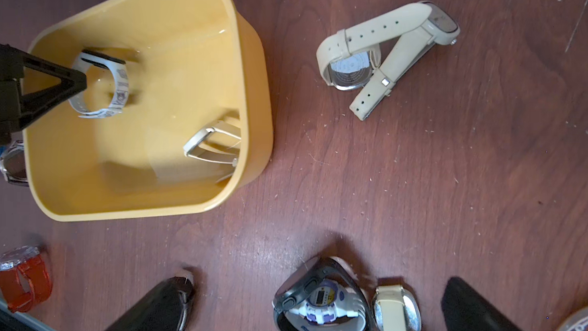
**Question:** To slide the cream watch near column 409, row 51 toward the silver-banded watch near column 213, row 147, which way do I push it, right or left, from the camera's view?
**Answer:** left

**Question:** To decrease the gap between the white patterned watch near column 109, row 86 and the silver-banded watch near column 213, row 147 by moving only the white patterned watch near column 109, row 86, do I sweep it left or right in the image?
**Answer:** right

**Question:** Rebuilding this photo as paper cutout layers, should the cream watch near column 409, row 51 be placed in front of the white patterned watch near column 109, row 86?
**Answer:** yes

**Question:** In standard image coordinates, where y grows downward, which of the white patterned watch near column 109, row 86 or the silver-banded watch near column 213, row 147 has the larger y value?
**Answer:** the silver-banded watch

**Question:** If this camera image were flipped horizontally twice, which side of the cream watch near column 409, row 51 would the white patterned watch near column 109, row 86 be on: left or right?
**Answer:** left

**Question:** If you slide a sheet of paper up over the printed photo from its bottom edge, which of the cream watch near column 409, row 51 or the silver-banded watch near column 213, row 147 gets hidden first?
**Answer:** the silver-banded watch

